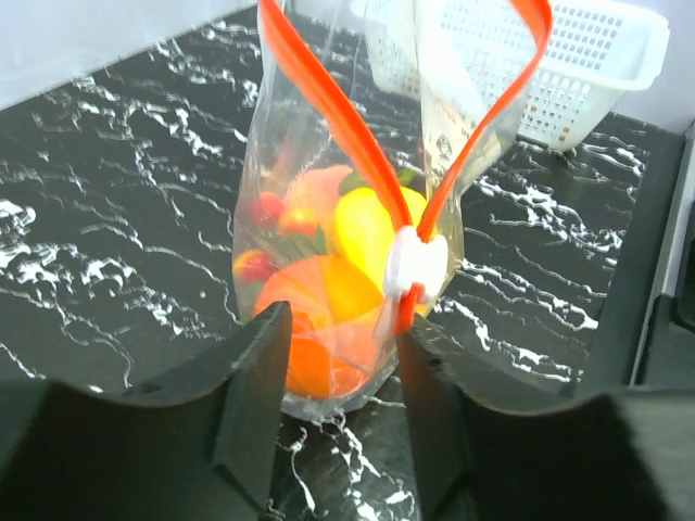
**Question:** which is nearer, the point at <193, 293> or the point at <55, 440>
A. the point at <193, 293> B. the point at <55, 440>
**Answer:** B

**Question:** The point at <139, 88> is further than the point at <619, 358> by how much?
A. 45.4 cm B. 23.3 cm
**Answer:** B

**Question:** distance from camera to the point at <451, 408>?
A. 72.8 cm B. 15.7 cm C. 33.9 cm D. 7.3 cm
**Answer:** D

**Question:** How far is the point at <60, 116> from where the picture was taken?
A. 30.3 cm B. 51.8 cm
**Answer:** B

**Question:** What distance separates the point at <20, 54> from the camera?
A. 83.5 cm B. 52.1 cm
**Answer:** B

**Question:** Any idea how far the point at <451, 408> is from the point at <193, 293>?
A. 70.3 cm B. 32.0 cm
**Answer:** B

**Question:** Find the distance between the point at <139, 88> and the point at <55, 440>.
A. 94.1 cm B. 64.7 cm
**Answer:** B

